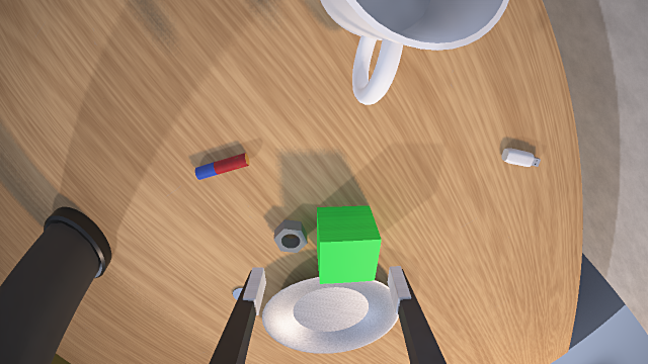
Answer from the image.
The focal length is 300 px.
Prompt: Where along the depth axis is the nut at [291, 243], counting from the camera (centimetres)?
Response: Approximately 26.7 centimetres.

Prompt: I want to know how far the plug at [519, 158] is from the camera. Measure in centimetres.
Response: 23.6 centimetres.

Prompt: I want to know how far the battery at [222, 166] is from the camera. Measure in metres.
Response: About 0.221 metres.

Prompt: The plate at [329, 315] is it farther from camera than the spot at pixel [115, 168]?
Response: Yes

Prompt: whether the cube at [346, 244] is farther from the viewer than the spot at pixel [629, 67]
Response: No

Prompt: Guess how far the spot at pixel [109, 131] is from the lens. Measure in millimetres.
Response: That's 208 millimetres.

